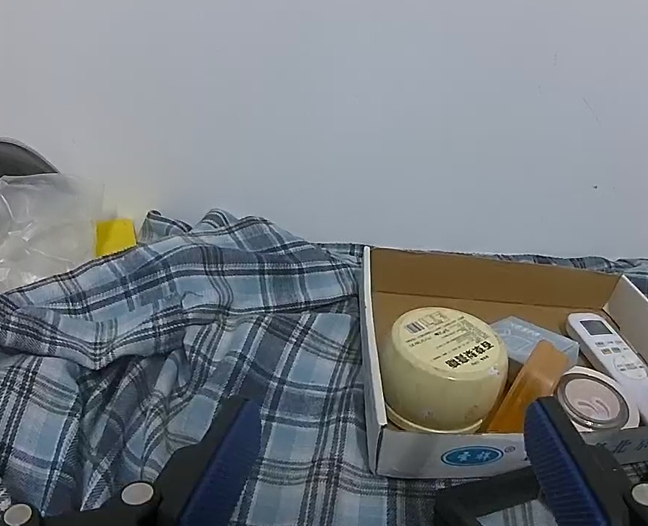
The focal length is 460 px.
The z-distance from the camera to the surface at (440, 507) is 0.175 metres.
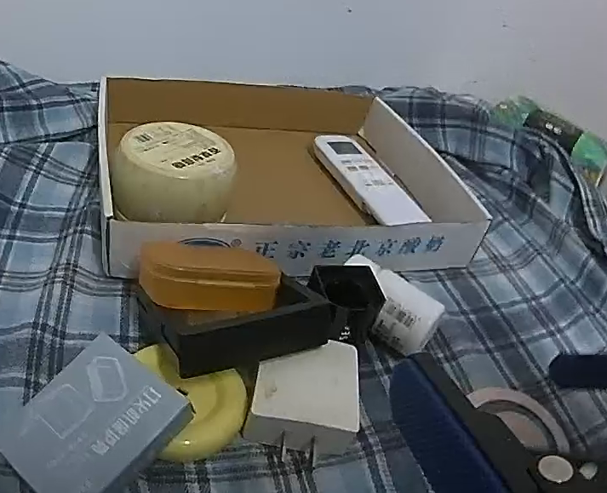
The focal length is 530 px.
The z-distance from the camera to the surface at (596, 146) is 0.476 metres.
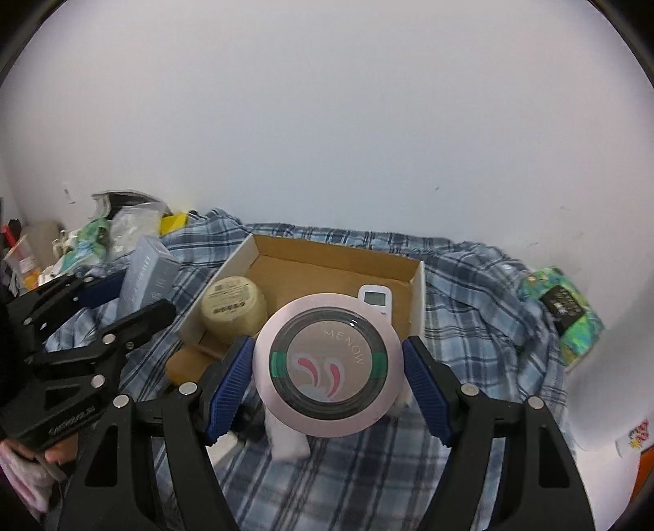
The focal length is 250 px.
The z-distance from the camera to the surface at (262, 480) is 0.160 metres.
